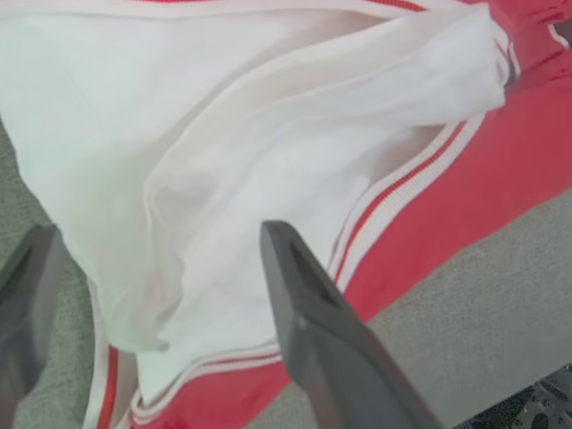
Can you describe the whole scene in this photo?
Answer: A red and white piece of fabric, apparently a garment, lies loosely folded on a grey surface. Two dark gripper fingers reach in from the lower part of the view, and a dark, speckled area shows in the bottom right corner.
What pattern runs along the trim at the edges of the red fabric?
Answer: Red and white stripes
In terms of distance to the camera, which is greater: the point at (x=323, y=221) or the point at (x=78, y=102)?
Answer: point at (x=323, y=221)
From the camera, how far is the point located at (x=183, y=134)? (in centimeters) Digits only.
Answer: 15.3
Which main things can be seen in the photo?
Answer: Fabric, gripper fingers, a grey surface
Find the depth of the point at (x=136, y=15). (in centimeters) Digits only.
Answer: 14.1
